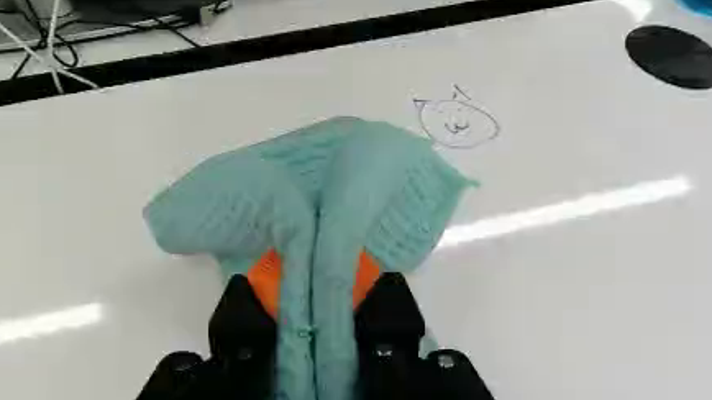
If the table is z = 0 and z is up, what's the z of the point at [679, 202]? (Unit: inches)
0.0 in
